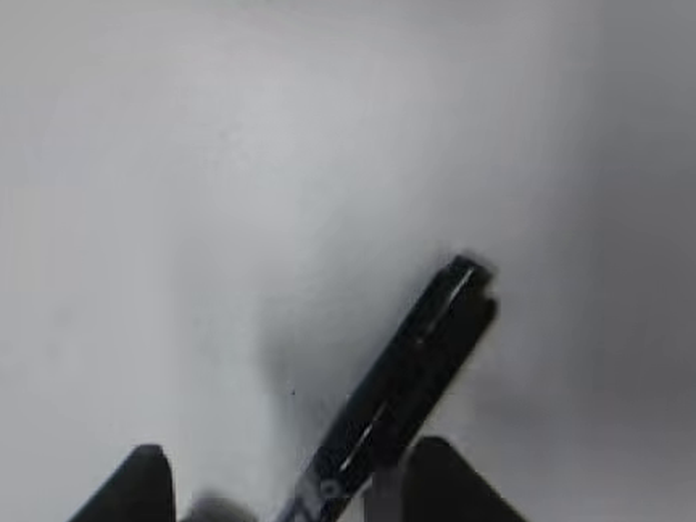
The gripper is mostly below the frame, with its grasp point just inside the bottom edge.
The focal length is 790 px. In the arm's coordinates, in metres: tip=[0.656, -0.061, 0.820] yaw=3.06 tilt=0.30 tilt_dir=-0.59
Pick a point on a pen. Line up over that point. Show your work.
Pen: pixel (390, 408)
Where the gripper would land: (334, 419)
Offset right in the picture ~ 0.011 m
Offset up in the picture ~ 0.003 m
Picture right, in the arm's axes = (cos(yaw), sin(yaw)) = (cos(3.06), sin(3.06)) = (-0.997, 0.082)
Picture up, in the arm's axes = (-sin(yaw), cos(yaw)) = (-0.082, -0.997)
Move = offset right * picture right + offset up * picture up = 0.011 * (-0.997, 0.082) + 0.003 * (-0.082, -0.997) = (-0.011, -0.002) m
Target = tip + move = (0.656, -0.061) + (-0.011, -0.002) = (0.645, -0.063) m
Length of the move = sqrt((-0.011)**2 + (-0.002)**2) = 0.011 m
Lined up before the move (within 0.02 m)? 0.011 < 0.02, so yes
